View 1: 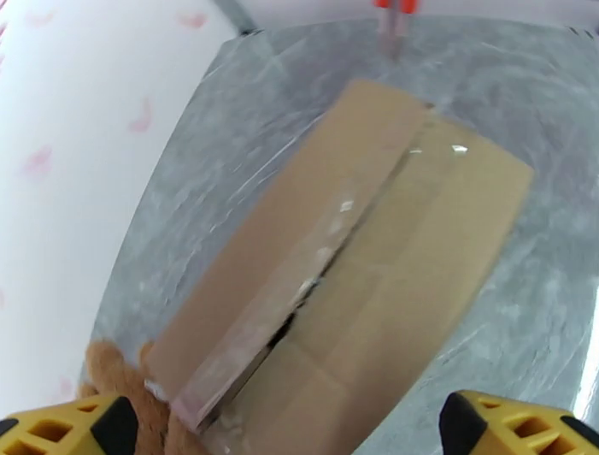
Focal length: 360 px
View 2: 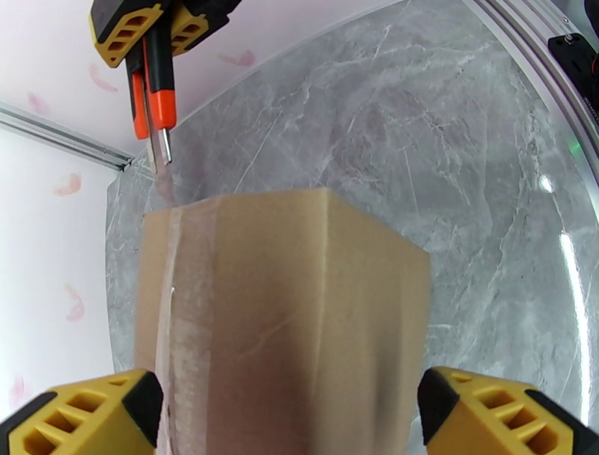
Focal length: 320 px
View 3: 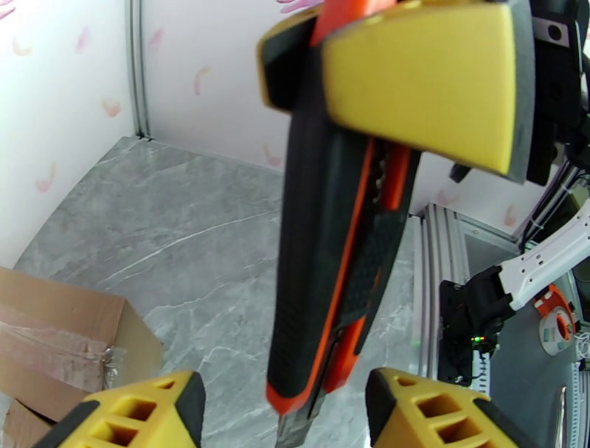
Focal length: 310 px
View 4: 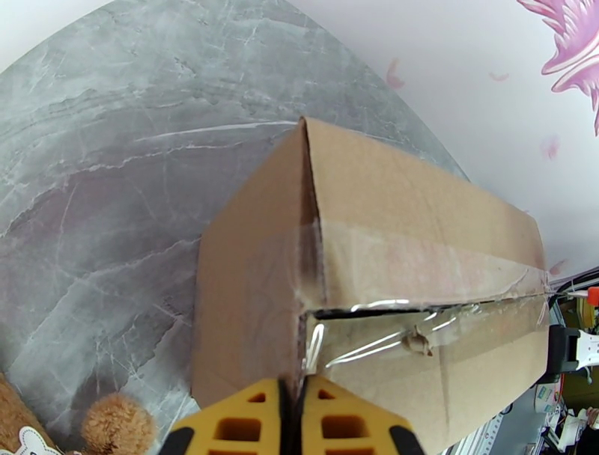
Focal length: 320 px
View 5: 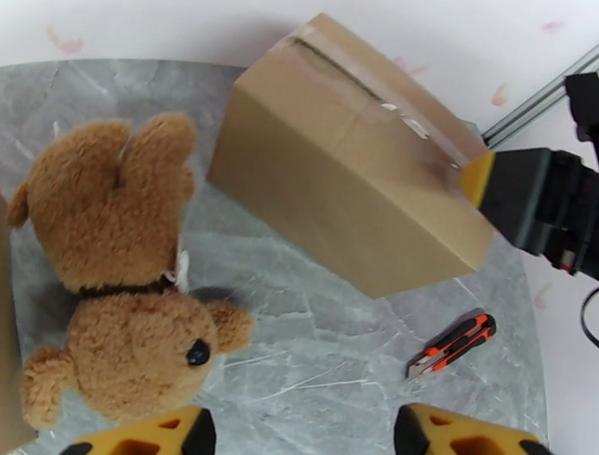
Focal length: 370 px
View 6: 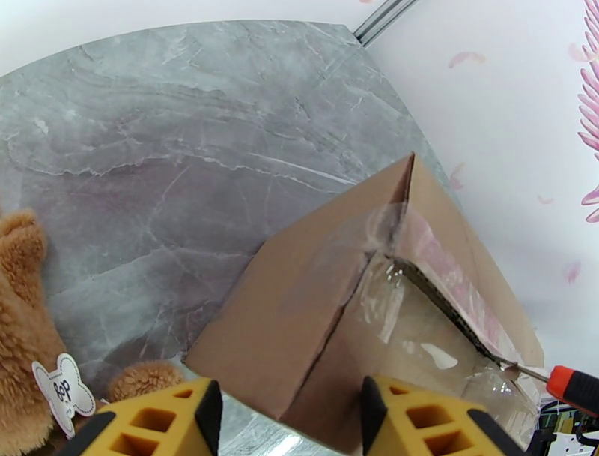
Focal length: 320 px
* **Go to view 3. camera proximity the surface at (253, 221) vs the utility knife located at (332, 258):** The utility knife located at (332, 258).
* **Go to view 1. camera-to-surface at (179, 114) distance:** 24.1in.
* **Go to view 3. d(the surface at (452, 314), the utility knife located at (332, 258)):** 19.4in.
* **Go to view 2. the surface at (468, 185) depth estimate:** 9.2in.
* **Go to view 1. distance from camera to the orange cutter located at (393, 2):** 7.9in.
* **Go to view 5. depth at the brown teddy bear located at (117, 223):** 8.7in.
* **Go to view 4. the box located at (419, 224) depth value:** 4.4in.
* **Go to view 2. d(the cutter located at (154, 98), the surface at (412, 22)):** 12.4in.
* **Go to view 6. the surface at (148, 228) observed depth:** 9.0in.
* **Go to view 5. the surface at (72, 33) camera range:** 12.7in.
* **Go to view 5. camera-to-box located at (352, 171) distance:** 9.6in.
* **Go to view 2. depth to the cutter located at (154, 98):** 5.3in.
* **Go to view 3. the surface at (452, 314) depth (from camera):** 17.9in.
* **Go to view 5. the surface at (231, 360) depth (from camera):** 12.5in.
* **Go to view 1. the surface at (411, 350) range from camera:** 6.3in.
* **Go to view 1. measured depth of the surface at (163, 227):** 20.2in.
